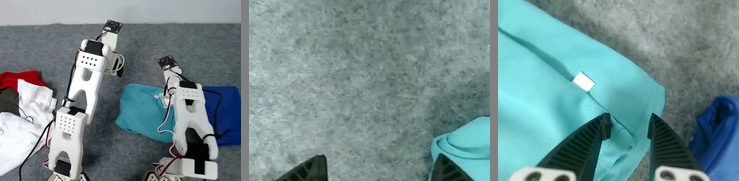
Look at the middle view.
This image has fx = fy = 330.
(1) What depth would a depth sensor at the camera report for the bare grey tabletop at (260, 23)? Tell me briefly.
Solution: Somewhere near 19.1cm.
(2) Tell me the distance from the viewpoint to the point at (381, 51). Tell me briefly.
Solution: Around 19.8cm.
(3) depth from camera for the point at (313, 84)
Tell me briefly.
Solution: Looks like 19.6cm.
(4) In three-dimensional space, how far apart are the bare grey tabletop at (260, 23) and the point at (313, 68)? Tell me briefly.
Solution: Just about 4.0cm.
